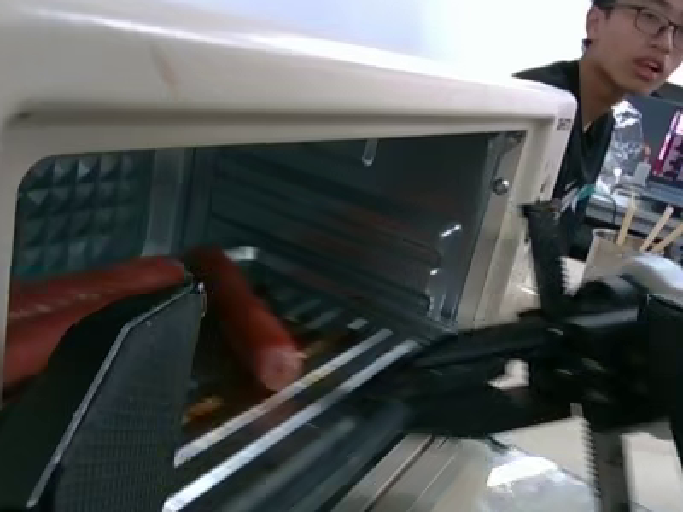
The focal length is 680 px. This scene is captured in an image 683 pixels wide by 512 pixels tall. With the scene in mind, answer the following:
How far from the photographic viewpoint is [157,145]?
10.8cm

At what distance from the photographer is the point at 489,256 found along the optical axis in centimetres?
32.5

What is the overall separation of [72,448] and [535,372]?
23.5cm

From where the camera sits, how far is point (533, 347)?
267mm

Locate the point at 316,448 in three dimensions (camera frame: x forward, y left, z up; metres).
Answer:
(0.253, 0.009, -0.072)

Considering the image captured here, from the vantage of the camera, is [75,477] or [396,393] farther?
[396,393]

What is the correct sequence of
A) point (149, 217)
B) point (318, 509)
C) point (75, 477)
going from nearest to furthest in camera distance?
point (75, 477) < point (318, 509) < point (149, 217)

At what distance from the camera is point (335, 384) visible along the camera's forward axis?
0.951 ft

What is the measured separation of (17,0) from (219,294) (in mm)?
249

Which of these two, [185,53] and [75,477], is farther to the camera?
[185,53]

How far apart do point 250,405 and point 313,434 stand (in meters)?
0.027

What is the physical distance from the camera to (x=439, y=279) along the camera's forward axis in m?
0.350

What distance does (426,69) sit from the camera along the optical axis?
0.591ft

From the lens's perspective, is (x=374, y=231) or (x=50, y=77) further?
(x=374, y=231)

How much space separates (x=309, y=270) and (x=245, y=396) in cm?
13.6

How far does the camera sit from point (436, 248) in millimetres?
347

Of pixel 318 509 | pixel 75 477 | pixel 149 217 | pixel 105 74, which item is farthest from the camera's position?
pixel 149 217

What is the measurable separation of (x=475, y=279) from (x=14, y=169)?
0.892 feet

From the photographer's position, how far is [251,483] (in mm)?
227

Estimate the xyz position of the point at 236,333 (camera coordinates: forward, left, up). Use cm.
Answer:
(29.7, 4.5, -3.4)

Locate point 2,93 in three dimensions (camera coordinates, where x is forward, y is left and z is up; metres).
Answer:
(0.081, 0.040, 0.019)

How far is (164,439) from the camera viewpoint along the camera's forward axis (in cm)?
8.5
